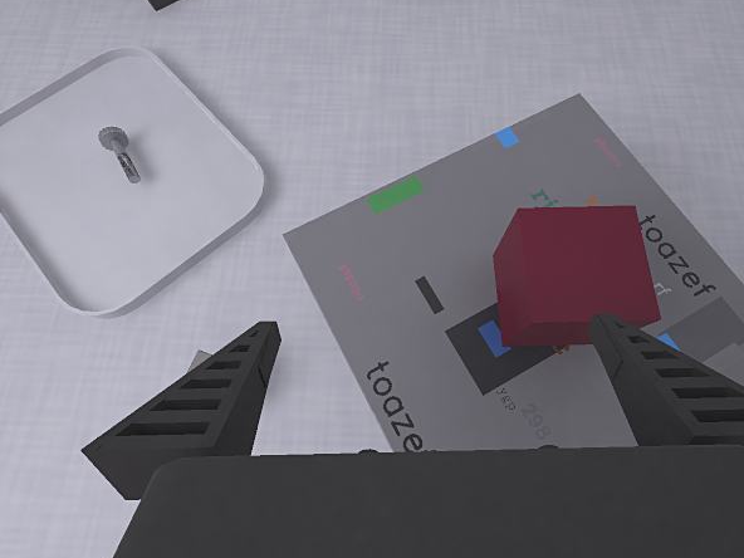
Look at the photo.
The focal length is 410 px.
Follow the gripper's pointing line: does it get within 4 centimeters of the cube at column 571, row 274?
No
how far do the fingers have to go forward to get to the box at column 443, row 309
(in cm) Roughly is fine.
6
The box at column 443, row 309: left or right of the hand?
right
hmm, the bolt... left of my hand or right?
left
